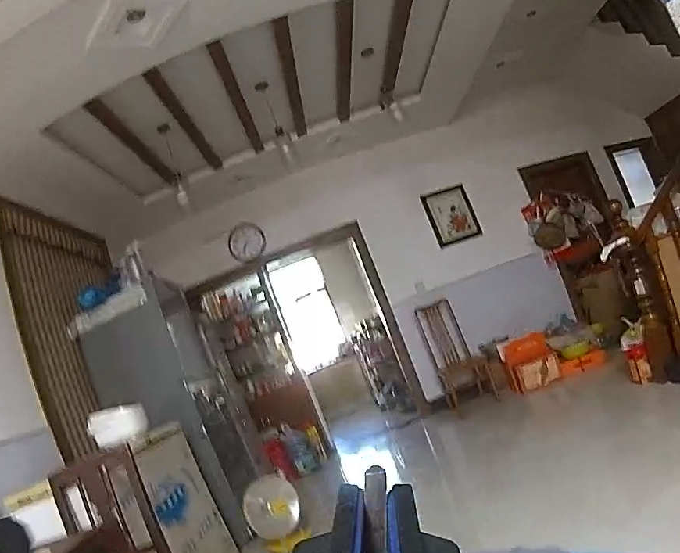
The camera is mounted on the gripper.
How far into the scene is point (276,174), counting from the camera?
a: 235 cm b: 454 cm
Answer:
b: 454 cm
Measure how far point (280,329) and point (674,309) are from each other.
a: 103 cm b: 339 cm c: 187 cm
Answer:
b: 339 cm
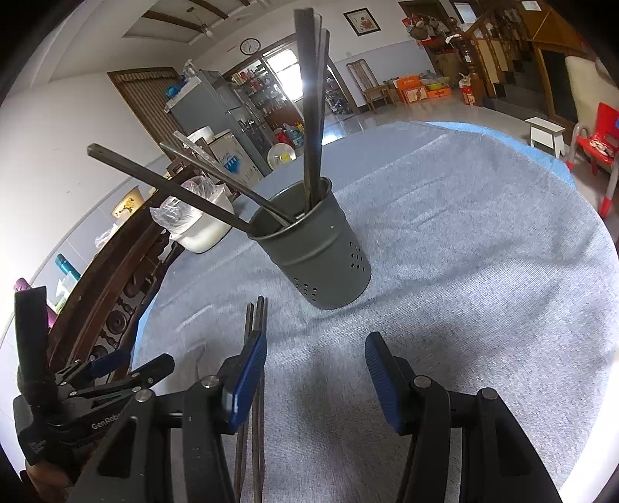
How far into the scene is point (201,277), counting from the camera?
a: 5 cm b: 21 cm c: 11 cm d: 43 cm
Answer:
d: 43 cm
Measure how far point (201,277) and point (459,391) are from each other.
a: 25 cm b: 80 cm c: 45 cm
Answer:
c: 45 cm
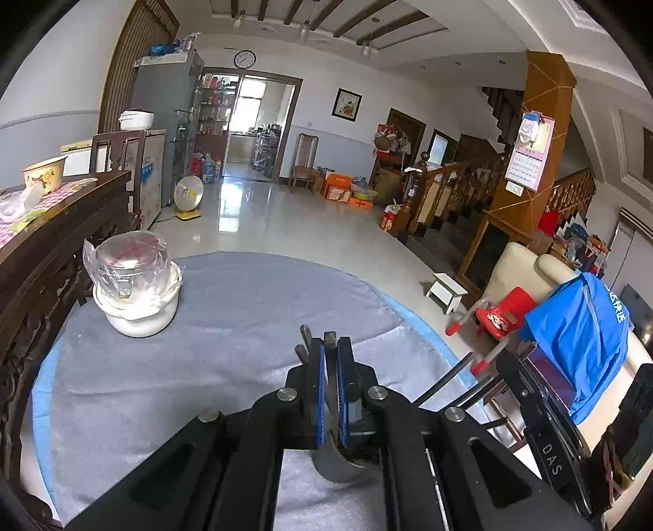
How far into the scene is point (201,204), counting from the camera?
a: 462 cm b: 83 cm c: 147 cm d: 260 cm
Answer:
d: 260 cm
Measure how far point (402,101) and point (258,331) are from each other.
a: 290 cm b: 930 cm c: 519 cm
Answer:
c: 519 cm
